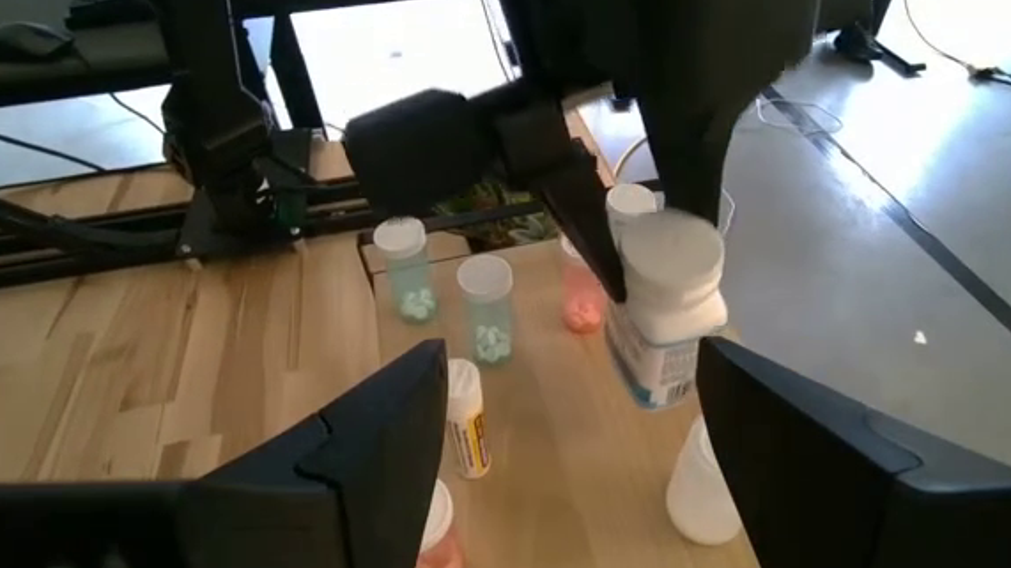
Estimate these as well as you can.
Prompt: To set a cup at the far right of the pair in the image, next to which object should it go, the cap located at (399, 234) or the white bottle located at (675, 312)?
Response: the white bottle

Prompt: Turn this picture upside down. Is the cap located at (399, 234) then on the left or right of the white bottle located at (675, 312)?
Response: right

